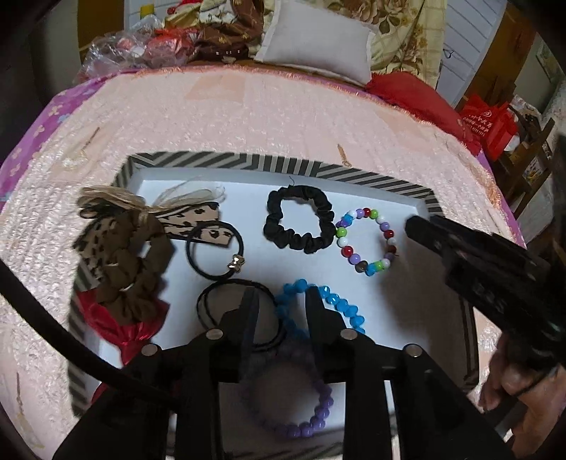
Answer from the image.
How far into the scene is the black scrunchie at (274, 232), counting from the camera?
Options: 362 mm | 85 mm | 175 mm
175 mm
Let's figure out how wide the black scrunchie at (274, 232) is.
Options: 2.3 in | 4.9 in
2.3 in
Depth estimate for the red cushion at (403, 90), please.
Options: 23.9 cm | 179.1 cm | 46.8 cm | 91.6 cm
46.8 cm
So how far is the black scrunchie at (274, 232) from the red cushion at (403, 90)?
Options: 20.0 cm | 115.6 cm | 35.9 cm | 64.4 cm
64.4 cm
